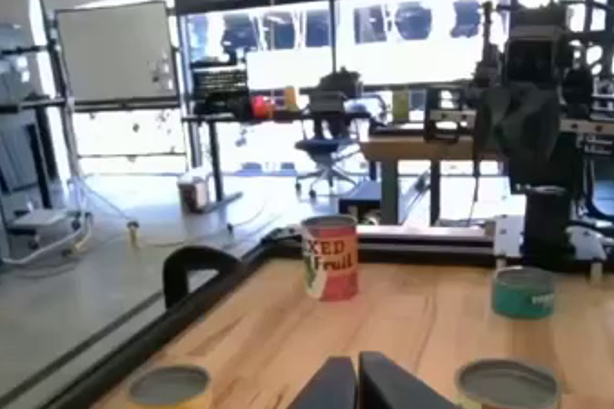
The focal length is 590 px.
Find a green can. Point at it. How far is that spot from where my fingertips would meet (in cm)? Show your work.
Where the fingertips would meet: pixel (353, 379), depth ≈ 11.0 cm
Green can: pixel (524, 282), depth ≈ 60.9 cm
Forward = object depth − fingertip depth = 60.9 − 11.0 = 49.9 cm
Right of the fingertips ≈ 22.4 cm
Down from the fingertips ≈ -1.3 cm
Distance = √(forward² + right² + down²) = √(49.9² + 22.4² + (-1.3)²) = 54.7 cm
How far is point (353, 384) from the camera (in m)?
0.089
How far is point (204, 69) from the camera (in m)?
4.246
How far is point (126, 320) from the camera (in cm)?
278.1
